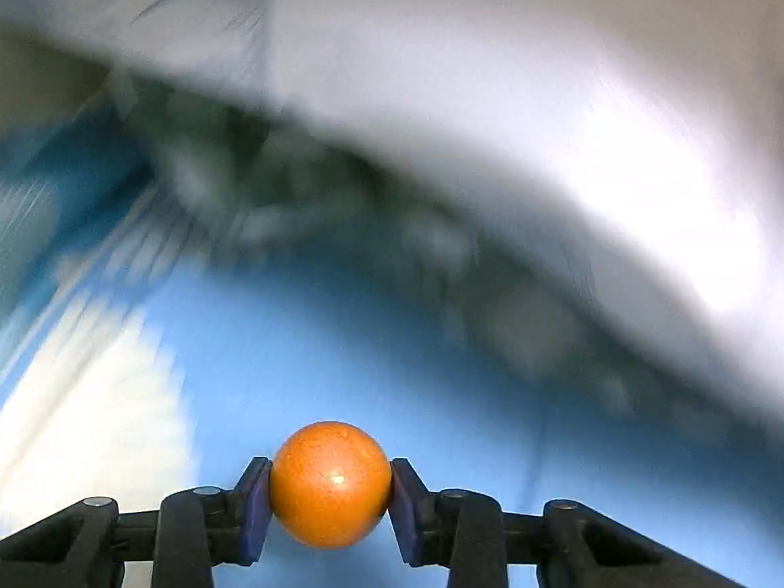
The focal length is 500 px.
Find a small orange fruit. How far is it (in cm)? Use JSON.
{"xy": [330, 487], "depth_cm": 11.9}
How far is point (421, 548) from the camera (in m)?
0.10
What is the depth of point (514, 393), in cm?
18.5
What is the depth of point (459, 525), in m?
0.09
